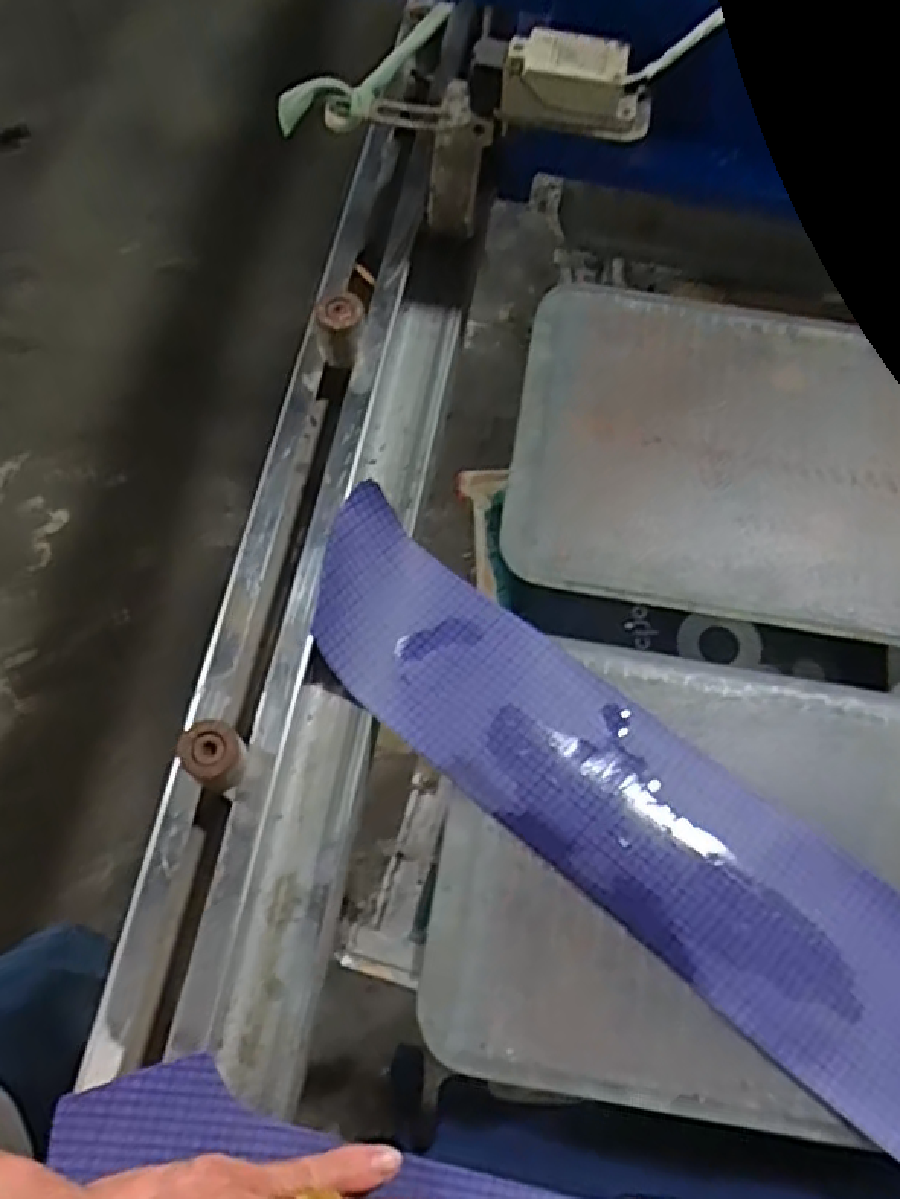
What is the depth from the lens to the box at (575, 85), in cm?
40.0
